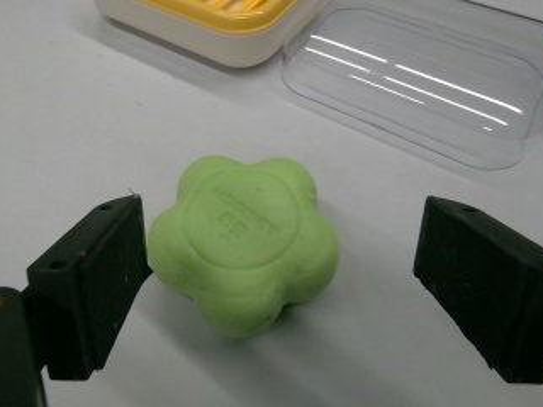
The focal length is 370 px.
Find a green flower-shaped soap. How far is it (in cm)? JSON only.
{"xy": [245, 243], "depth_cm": 11.5}
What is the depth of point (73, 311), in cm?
6.5
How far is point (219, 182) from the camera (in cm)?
12.7
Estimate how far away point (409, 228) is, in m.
0.157
